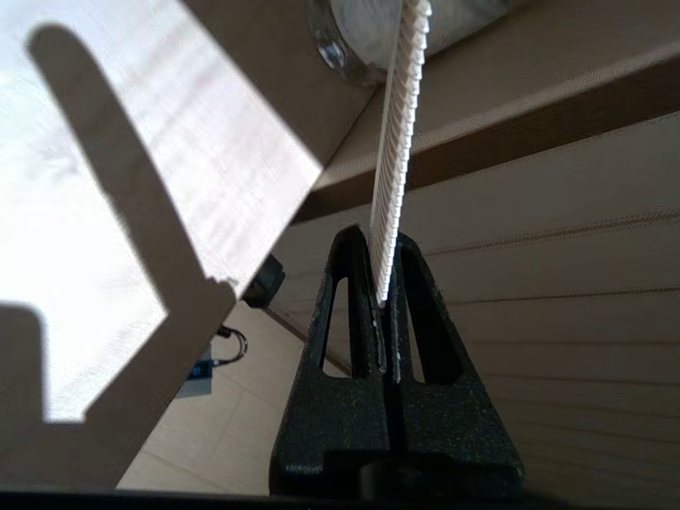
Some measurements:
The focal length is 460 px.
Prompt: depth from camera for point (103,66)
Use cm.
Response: It's about 17.1 centimeters away.

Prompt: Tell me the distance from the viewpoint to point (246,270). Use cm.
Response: Approximately 18.9 centimeters.

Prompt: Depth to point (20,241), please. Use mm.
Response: About 142 millimeters from the camera.

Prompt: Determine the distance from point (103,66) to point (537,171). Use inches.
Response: approx 15.7 inches

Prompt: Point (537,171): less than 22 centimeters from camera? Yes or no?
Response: no

